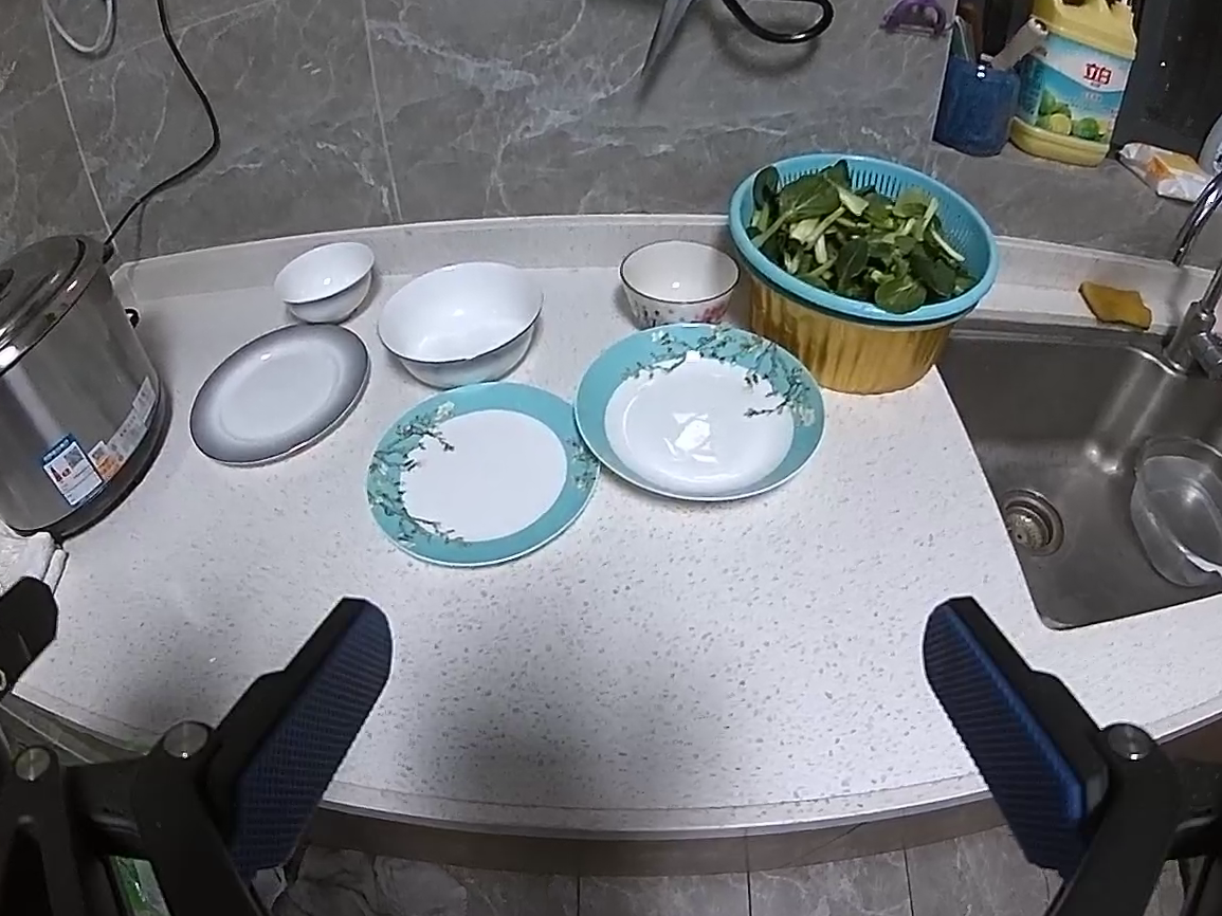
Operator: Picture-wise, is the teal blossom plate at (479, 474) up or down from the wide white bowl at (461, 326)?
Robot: down
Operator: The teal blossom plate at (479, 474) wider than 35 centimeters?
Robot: no
